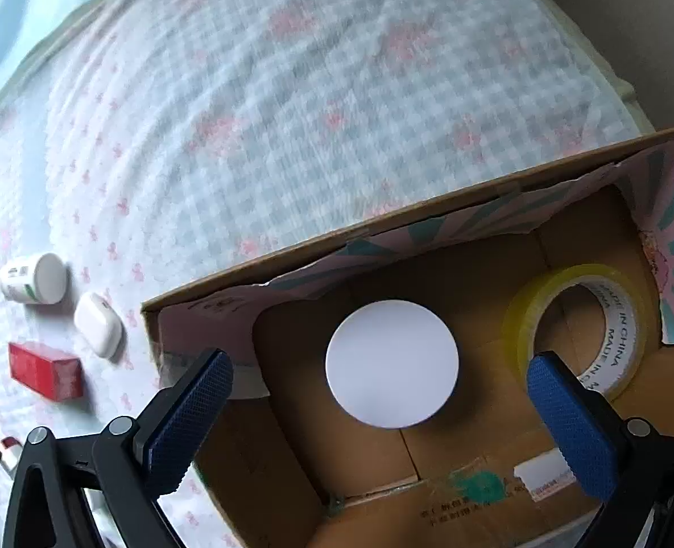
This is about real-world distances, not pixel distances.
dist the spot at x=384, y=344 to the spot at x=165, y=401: 0.115 metres
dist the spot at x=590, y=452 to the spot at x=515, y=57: 0.320 metres
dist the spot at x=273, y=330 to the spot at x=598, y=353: 0.241 metres
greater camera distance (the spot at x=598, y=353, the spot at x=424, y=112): the spot at x=424, y=112
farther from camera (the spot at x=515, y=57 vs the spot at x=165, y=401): the spot at x=515, y=57
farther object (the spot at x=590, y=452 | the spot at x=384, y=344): the spot at x=384, y=344
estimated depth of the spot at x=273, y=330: 0.245 metres
